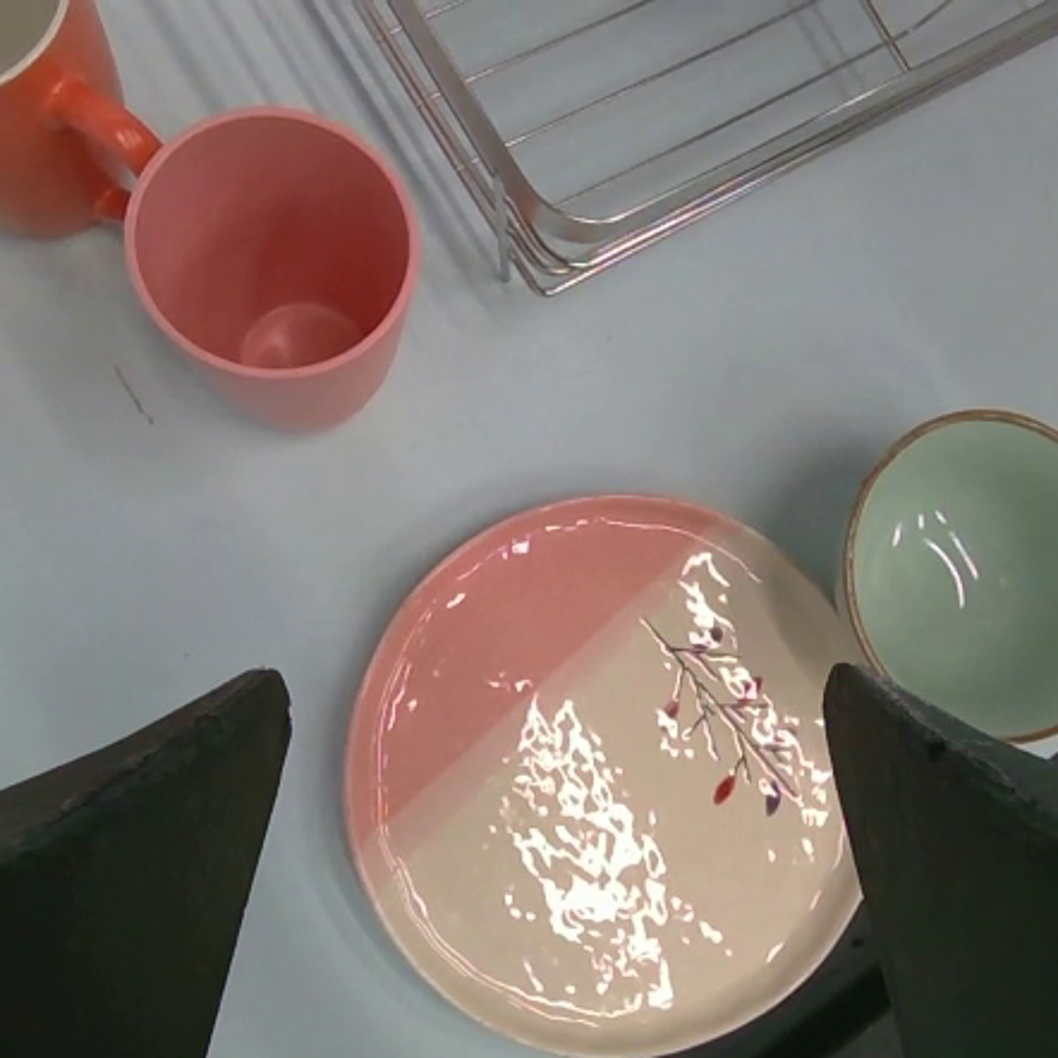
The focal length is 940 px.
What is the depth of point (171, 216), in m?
0.266
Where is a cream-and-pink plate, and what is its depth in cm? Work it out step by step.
Location: (594, 819)
Edge pixels: (599, 499), (605, 1056)
Size in pixels = sqrt((605 - 599)^2 + (1056 - 499)^2) = 557 px
Physical size: about 20.6 cm
Depth = focal length * physical size / size in pixels = 940 * 20.6 / 557 = 34.8 cm
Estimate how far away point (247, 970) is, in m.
0.327
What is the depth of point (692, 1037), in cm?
34.2
